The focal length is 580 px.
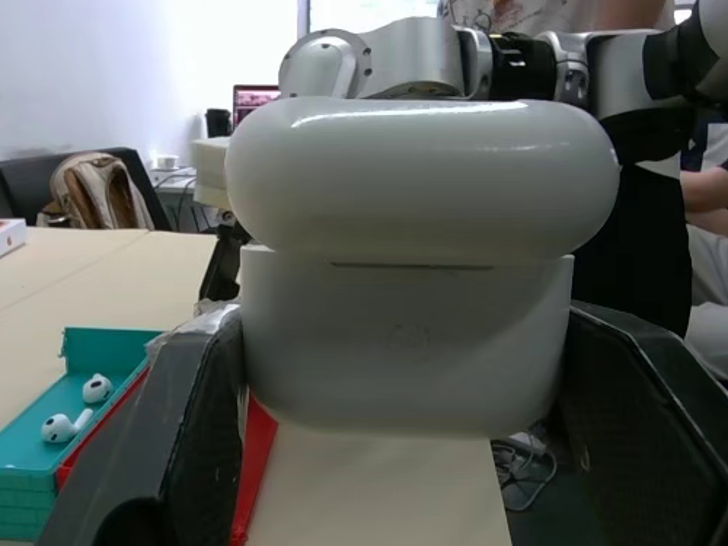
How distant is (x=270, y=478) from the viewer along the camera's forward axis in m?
0.283

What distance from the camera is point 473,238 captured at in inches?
2.91

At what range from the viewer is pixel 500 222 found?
0.237 ft

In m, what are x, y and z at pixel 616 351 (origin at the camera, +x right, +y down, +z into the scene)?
(0.033, 0.010, 0.076)

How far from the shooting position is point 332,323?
0.282 ft

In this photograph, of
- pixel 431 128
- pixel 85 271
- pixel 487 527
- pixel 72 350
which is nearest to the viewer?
pixel 431 128

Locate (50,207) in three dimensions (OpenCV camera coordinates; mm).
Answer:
(-609, -127, 1070)

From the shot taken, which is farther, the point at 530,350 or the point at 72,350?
the point at 72,350

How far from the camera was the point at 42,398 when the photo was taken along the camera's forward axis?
1.124 feet

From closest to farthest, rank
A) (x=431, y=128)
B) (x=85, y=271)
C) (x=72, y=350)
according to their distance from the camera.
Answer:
(x=431, y=128) → (x=72, y=350) → (x=85, y=271)

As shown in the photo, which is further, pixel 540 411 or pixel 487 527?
pixel 487 527

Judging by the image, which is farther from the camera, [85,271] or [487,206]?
[85,271]

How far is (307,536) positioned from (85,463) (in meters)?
0.210

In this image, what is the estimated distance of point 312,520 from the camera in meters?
0.256

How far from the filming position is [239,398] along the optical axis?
0.291ft

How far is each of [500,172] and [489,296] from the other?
0.021 metres

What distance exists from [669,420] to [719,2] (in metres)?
0.306

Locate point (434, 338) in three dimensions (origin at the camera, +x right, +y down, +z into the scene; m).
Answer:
(0.010, 0.010, 0.086)

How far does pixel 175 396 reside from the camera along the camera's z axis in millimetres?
66

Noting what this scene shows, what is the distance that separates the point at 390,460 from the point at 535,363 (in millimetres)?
233

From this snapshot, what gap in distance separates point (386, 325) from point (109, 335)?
332mm

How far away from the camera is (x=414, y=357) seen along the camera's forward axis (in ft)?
0.283

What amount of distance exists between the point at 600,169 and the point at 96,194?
3.872ft
